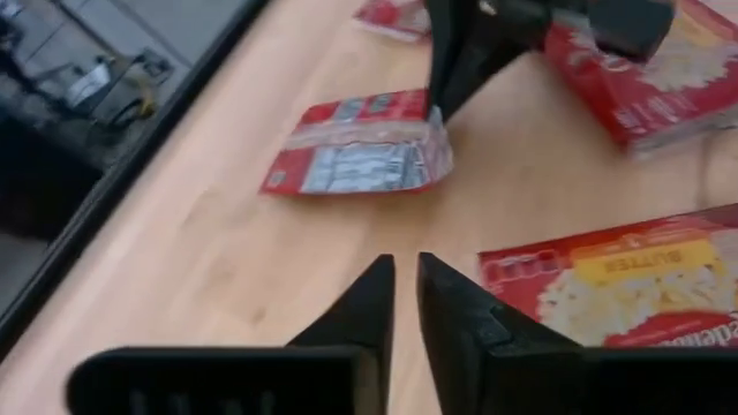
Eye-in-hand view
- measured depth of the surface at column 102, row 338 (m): 0.322
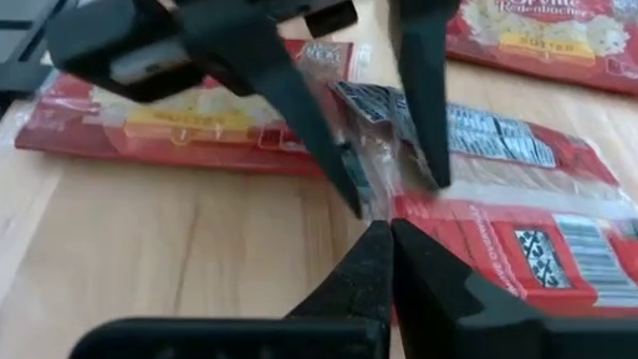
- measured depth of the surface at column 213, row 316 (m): 0.163
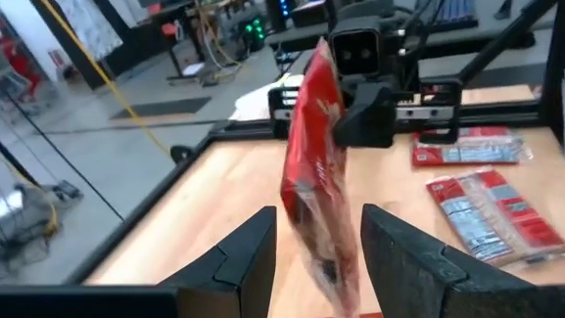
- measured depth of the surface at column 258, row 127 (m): 0.841
